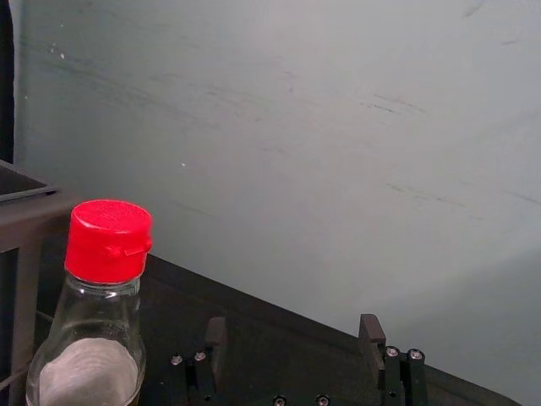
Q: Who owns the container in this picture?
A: The photo can't show that.
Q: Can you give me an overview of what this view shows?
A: A clear container with a red cap and white contents stands at the lower left, beside a dark frame-like object. Black gripper parts with silver screws show along the bottom edge. Behind them is a black surface and a plain grey expanse with scuff marks.
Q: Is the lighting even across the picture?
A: No, the grey background is brighter in some areas and shadowed in others.
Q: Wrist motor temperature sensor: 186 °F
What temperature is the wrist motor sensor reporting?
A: The wrist motor sensor is reporting 186 °F.
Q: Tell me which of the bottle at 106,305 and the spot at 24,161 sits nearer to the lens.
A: The bottle at 106,305.
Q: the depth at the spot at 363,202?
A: 64.1 cm.
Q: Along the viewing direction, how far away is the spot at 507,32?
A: 52.0 cm.
